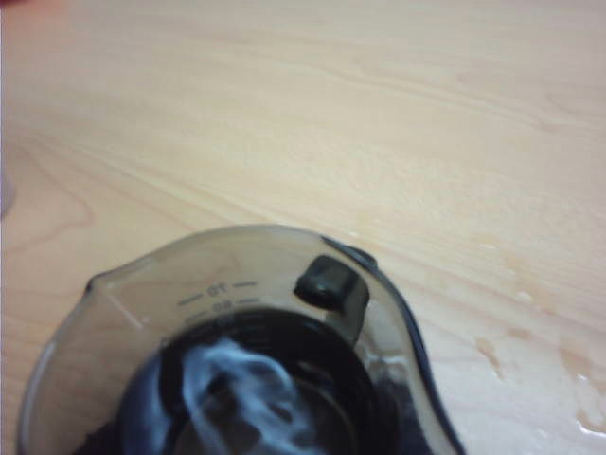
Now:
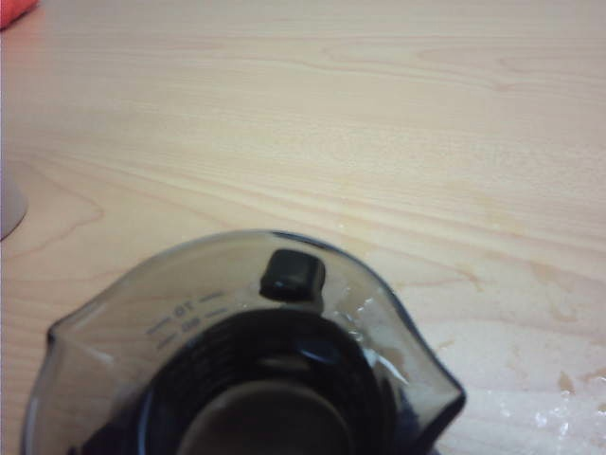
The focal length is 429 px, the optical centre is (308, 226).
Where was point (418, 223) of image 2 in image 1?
[436, 279]
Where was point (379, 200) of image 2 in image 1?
[394, 244]
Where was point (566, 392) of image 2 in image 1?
out of view
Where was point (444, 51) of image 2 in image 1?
[486, 77]
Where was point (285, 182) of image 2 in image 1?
[294, 208]
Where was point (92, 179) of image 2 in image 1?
[88, 176]
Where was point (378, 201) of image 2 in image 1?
[393, 245]
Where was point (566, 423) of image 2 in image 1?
out of view
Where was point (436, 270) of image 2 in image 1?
[450, 343]
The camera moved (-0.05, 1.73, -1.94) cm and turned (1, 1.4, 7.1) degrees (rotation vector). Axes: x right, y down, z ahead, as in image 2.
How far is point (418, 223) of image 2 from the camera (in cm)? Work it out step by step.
Match in image 1: (436, 279)
Lens distortion: small
With the camera's turn undone = (436, 279) rotated by (-1, -1.4, -7.1) degrees = (431, 271)
Disparity in y = 271 - 223 = 48 px
Pixels from centre = 271 - 226 = 45 px
Depth = (focal length * move down - pixels from centre * move ahead) / disparity = (429 * 1.73 - 45 * (-1.94)) / 48 = (742.17 - (-87.3)) / 48 = 829.47 / 48 = 17.3 cm
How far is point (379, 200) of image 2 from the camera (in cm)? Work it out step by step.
Match in image 1: (394, 244)
Lens distortion: small
With the camera's turn undone = (394, 244) rotated by (-1, -1.4, -7.1) degrees = (385, 241)
Disparity in y = 241 - 200 = 41 px
Pixels from centre = 241 - 226 = 15 px
Depth = (focal length * move down - pixels from centre * move ahead) / disparity = (429 * 1.73 - 15 * (-1.94)) / 41 = (742.17 - (-29.1)) / 41 = 771.27 / 41 = 18.8 cm
